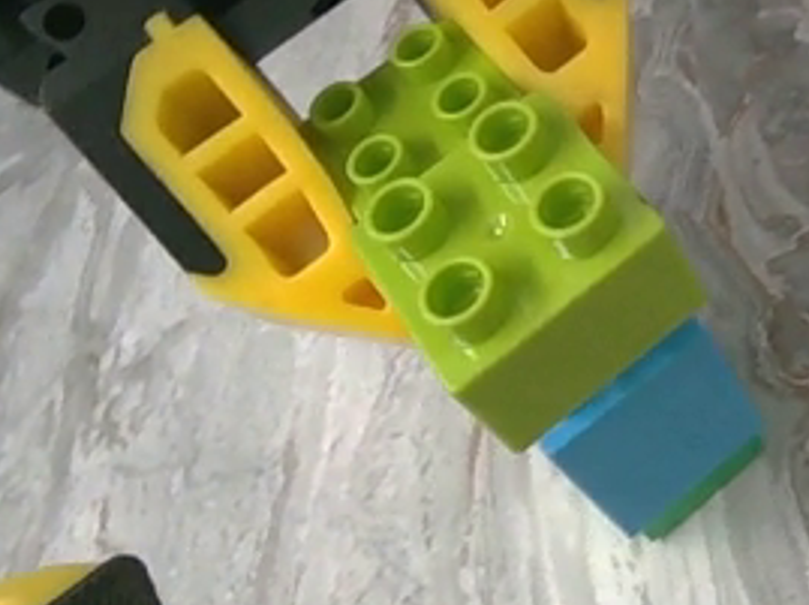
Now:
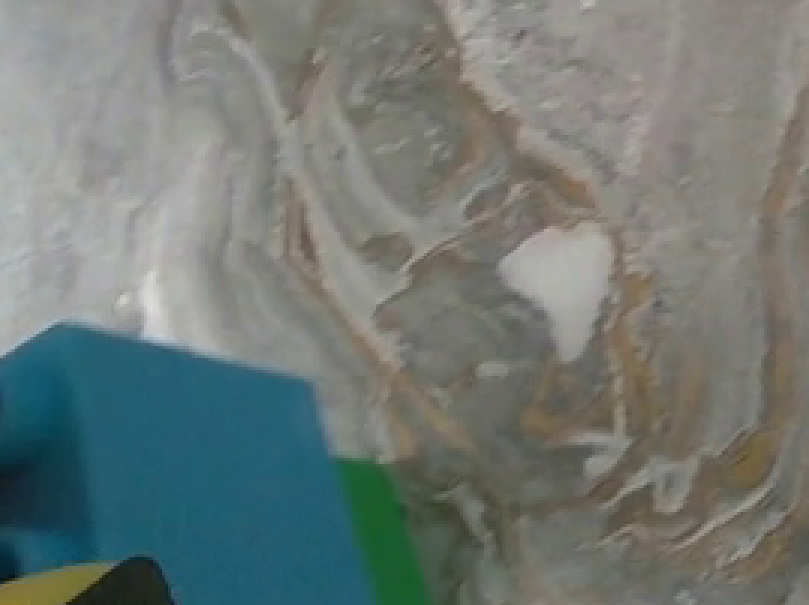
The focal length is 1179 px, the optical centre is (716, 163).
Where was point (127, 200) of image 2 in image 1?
hidden
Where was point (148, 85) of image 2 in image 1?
hidden
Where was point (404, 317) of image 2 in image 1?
[789, 267]
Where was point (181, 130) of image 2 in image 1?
[639, 134]
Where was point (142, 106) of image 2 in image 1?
hidden
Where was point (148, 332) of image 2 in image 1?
hidden
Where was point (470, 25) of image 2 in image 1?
out of view
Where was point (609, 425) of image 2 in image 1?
out of view
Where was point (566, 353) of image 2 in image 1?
out of view
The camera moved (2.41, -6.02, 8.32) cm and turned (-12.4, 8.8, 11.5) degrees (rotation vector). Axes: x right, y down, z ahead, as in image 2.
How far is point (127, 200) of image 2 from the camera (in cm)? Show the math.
Same point in image 1: hidden, so can't triangulate
Estimated depth ≈ 22.1 cm
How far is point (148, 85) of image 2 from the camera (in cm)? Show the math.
Same point in image 1: hidden, so can't triangulate
Estimated depth ≈ 22.9 cm
